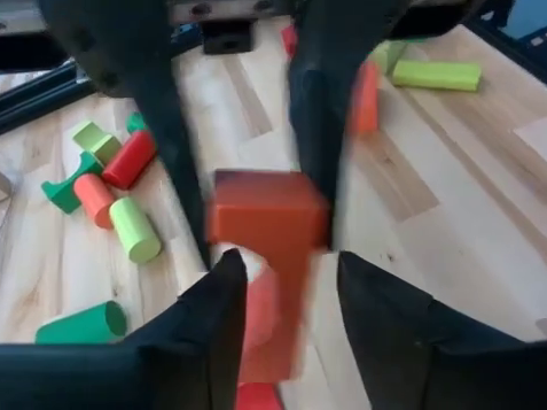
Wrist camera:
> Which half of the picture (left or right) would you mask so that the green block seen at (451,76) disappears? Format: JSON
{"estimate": "right"}
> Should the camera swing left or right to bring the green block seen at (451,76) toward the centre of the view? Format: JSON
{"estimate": "right"}
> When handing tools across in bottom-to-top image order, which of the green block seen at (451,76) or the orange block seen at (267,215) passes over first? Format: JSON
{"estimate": "the orange block"}
